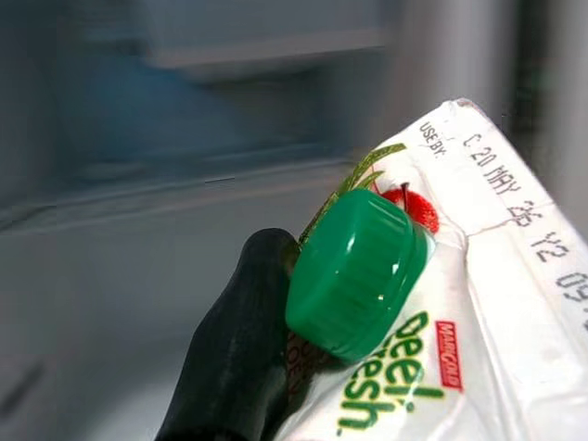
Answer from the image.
**how far away is the point at (95, 220) from the camera in this shot**
roughly 321 mm

**If I'm looking through this camera, how far away is the point at (249, 395)?**
roughly 58 mm

**What's the camera depth reading for the white juice carton at (461, 350)?**
roughly 58 mm

**Verify: the point at (480, 135) has smaller depth from the camera than the point at (22, 199).**
yes

**Measure the straight-line distance from the white juice carton at (461, 350) to the green screw cap at (358, 271).**
roughly 20 mm

